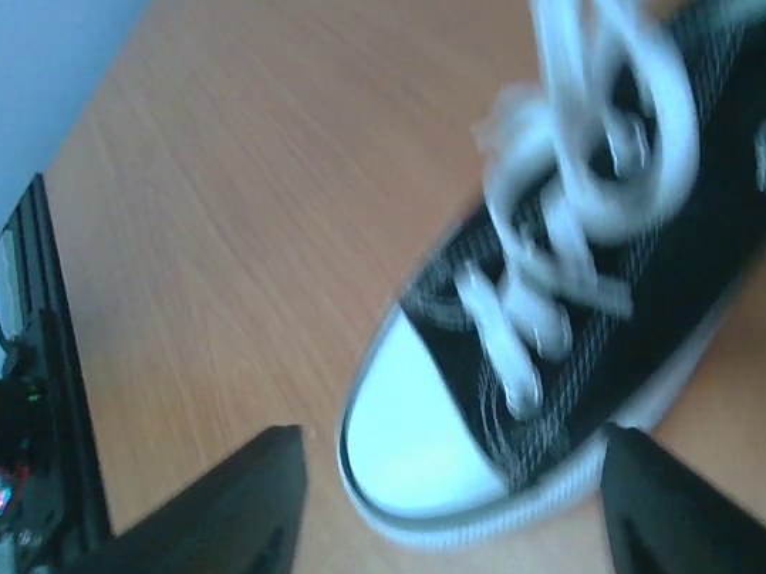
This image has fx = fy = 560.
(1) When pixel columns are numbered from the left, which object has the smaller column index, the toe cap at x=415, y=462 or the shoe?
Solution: the toe cap
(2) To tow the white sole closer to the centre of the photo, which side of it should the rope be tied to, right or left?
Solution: left
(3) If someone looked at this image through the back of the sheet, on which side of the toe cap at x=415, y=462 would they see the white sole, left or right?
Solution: left
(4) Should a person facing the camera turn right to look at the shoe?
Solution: no
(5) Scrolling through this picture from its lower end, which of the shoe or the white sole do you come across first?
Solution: the white sole
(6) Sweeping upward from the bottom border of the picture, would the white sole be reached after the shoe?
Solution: no
